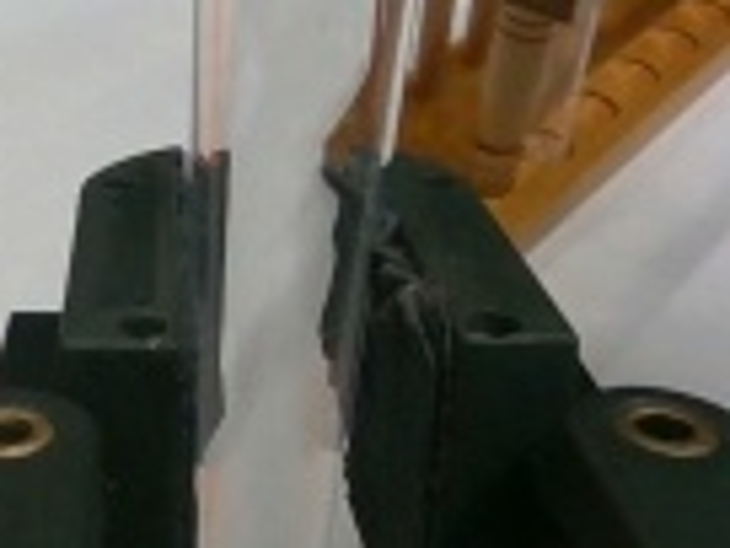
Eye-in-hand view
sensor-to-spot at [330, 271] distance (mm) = 76
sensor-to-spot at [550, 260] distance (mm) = 339
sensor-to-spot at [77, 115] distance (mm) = 362
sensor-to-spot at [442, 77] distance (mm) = 368
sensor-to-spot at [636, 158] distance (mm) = 387
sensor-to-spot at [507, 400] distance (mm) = 78
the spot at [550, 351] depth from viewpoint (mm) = 78
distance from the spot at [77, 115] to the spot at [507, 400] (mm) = 306
